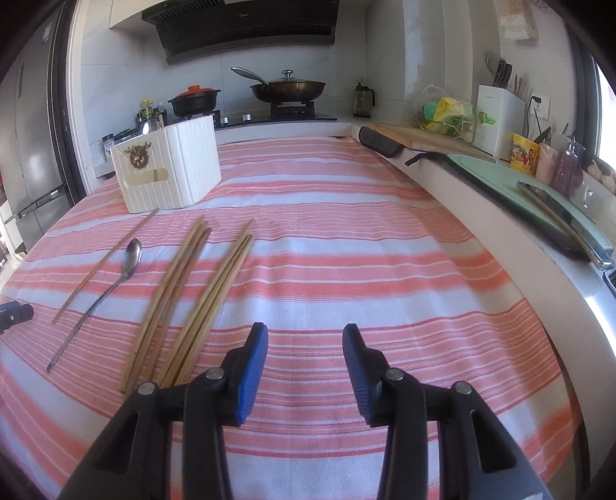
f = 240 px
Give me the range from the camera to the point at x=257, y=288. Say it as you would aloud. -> Eighteen centimetres
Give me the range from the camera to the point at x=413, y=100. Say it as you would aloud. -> Sixty-five centimetres
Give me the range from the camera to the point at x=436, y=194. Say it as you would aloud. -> Twenty-nine centimetres
